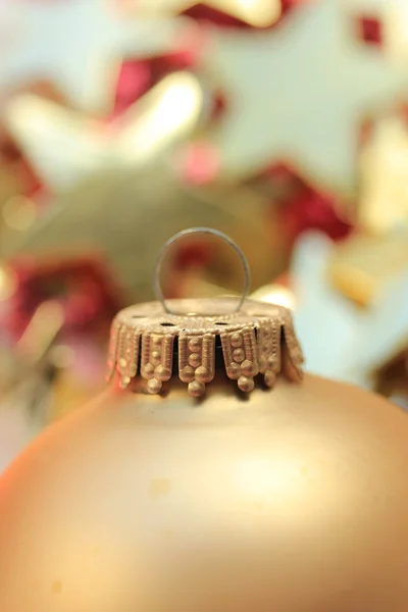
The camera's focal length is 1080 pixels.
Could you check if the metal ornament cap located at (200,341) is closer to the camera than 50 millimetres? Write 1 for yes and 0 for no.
0
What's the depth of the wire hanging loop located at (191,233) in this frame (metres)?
About 0.11 metres from the camera.
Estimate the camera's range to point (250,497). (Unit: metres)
Its depth is about 0.10 metres.
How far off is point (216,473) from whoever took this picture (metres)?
The depth is 0.10 metres.
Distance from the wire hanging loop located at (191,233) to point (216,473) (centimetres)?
Estimated: 3 centimetres.
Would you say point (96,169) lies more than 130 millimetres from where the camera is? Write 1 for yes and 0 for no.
1
